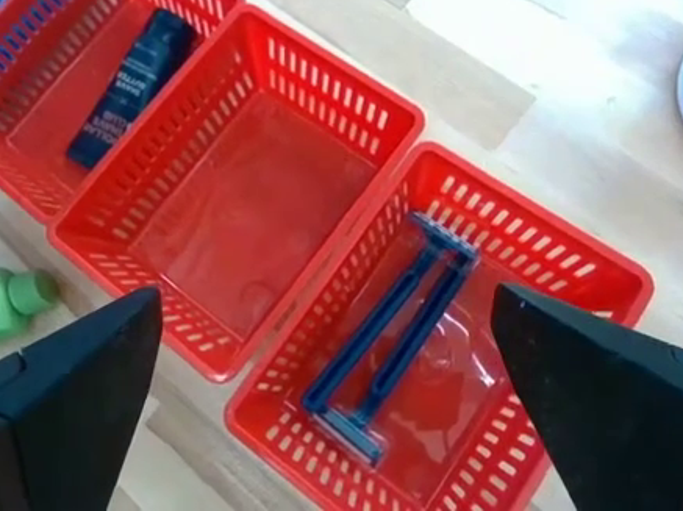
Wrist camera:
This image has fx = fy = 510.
If someone looked at this image through the back of the sheet, on which side of the blue razor at (422,319) would they see the dark tube at (127,82), left or right?
Answer:
Right
A guess about which side of the dark tube at (127,82) the blue razor at (422,319) is on turned out incorrect. Which side was guessed, right or left?
Answer:
Left
